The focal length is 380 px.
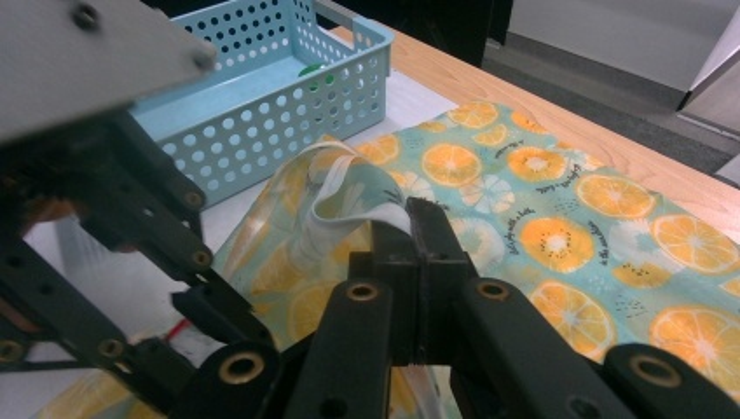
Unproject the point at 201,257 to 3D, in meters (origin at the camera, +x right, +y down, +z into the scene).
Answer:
(-0.062, 0.018, 0.139)

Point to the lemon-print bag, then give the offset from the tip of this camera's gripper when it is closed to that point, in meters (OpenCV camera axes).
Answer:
(561, 217), offset (0.132, 0.000, 0.165)

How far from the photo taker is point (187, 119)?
16.16 inches

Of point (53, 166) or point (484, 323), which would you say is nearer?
point (484, 323)

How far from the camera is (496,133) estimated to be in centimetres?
34.6

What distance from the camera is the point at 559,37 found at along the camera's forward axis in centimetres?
155.3

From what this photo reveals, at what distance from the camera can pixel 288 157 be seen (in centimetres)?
33.5

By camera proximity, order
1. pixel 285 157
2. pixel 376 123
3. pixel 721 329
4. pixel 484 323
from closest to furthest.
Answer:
pixel 484 323, pixel 721 329, pixel 285 157, pixel 376 123

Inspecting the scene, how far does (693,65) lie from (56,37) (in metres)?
1.68

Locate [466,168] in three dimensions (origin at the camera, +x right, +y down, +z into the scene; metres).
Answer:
(0.083, -0.034, 0.322)

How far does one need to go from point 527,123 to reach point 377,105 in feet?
0.47

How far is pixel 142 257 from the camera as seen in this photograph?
0.955 ft

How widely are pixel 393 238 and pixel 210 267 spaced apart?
81 mm

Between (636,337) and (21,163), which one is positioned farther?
(636,337)

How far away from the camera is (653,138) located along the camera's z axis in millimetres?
1261

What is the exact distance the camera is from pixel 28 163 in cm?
10.9

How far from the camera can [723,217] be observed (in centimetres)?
29.4

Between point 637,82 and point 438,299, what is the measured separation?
1706 millimetres
